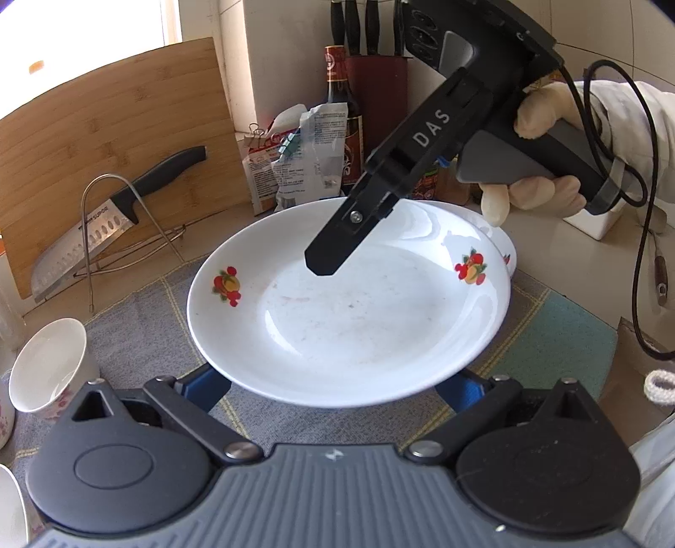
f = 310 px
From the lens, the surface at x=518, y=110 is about 13 cm away.
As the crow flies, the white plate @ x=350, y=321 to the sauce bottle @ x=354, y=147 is 36 cm.
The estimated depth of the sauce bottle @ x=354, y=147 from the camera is 45 cm.
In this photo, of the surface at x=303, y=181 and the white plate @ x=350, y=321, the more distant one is the surface at x=303, y=181.
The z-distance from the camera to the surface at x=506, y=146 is 15 cm.
